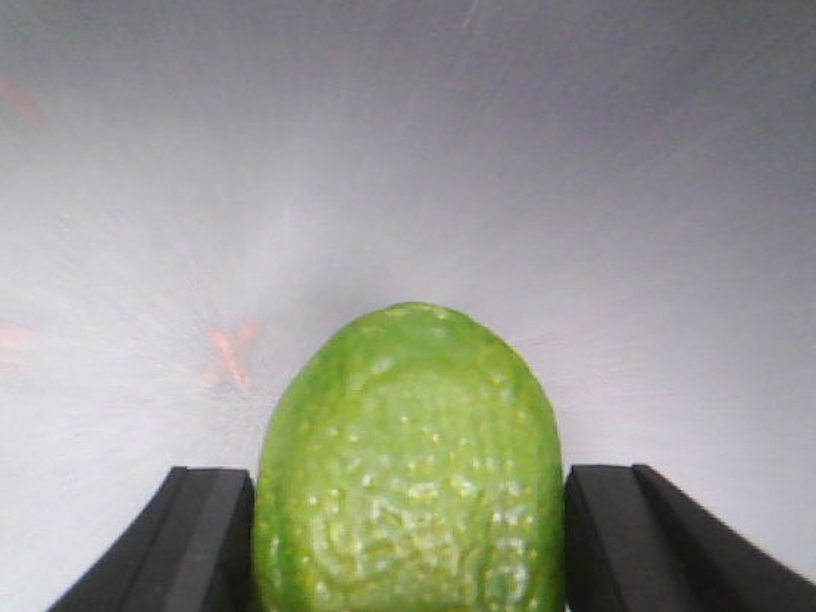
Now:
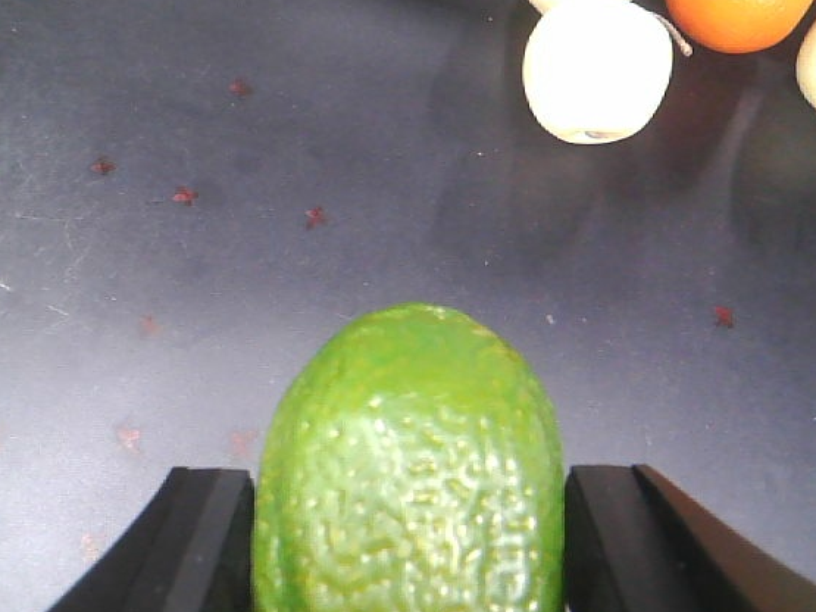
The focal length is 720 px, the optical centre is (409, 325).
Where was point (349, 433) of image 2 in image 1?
moved
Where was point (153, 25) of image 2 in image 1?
out of view
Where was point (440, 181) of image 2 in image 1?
out of view
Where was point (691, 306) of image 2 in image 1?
out of view
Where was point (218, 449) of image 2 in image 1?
[185, 366]
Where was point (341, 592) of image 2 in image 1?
moved
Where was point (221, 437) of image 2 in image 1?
[189, 343]
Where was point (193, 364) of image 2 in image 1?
[125, 197]
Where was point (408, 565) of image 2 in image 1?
moved
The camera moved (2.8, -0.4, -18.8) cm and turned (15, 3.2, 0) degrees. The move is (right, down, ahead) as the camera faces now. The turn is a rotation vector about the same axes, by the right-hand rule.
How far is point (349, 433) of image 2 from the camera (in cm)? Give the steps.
Match in image 1: it moved, so can't triangulate
Estimated depth ≈ 10.1 cm
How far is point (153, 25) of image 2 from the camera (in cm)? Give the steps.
Match in image 1: out of view, so can't triangulate
Estimated depth ≈ 43.9 cm
